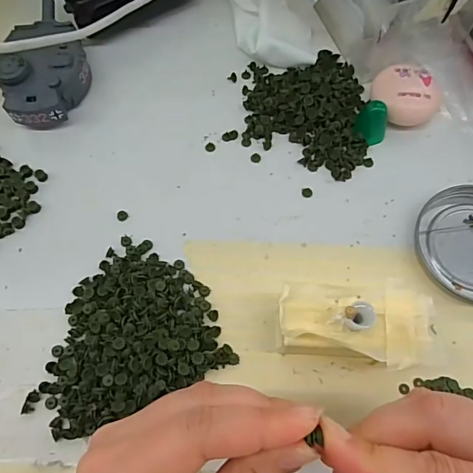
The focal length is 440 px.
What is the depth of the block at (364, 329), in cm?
25.0
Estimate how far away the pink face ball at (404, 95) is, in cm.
31.5
